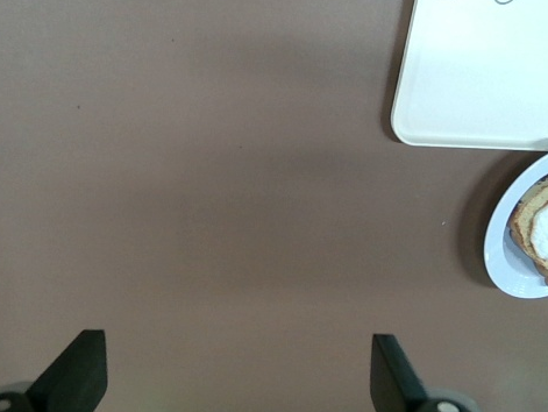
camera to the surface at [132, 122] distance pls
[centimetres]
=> around 42.1 cm
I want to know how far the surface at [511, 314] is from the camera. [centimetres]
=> around 66.5 cm
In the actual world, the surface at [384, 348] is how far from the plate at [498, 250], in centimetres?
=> around 49.1 cm
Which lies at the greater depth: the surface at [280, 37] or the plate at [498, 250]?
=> the plate at [498, 250]
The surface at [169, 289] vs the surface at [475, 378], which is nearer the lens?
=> the surface at [169, 289]
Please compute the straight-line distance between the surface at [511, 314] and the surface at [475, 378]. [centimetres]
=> around 12.0 cm
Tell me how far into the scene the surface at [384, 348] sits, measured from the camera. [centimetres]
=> around 14.1 cm
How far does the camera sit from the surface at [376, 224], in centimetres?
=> around 53.9 cm
